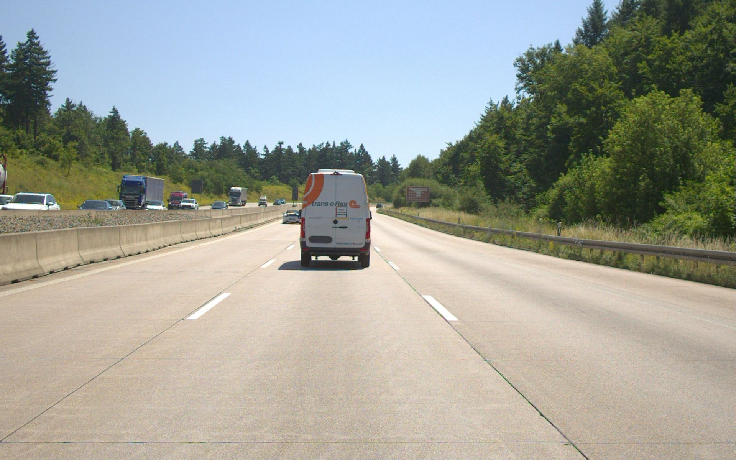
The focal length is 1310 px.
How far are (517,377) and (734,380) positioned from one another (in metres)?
2.00

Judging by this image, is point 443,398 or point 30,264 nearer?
point 443,398

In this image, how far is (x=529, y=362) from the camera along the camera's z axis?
13.6 metres

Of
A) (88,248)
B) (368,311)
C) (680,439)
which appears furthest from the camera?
(88,248)

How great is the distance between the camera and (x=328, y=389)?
37.2ft

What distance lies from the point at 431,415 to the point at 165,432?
6.73ft

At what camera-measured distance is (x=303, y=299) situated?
22.8 m

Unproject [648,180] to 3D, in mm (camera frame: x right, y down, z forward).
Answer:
(13671, -2160, 63604)

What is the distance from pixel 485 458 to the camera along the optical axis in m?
8.27

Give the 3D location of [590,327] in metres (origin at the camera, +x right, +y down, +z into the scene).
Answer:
(3.05, 1.37, 17.77)

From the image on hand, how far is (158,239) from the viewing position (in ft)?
159

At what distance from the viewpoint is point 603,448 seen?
8.67 meters

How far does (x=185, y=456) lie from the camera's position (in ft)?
27.0

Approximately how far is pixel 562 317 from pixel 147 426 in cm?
1091

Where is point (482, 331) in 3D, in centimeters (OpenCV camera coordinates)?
(152, 137, 1707)

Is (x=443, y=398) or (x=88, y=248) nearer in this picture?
(x=443, y=398)

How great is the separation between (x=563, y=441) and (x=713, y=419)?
64.0 inches

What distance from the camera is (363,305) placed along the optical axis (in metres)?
21.5

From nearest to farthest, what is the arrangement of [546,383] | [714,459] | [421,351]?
[714,459] → [546,383] → [421,351]

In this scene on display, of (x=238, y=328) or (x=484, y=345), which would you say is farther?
(x=238, y=328)

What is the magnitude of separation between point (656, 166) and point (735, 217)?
68.1 feet

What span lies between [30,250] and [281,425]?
20.4m

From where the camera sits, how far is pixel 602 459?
821 centimetres
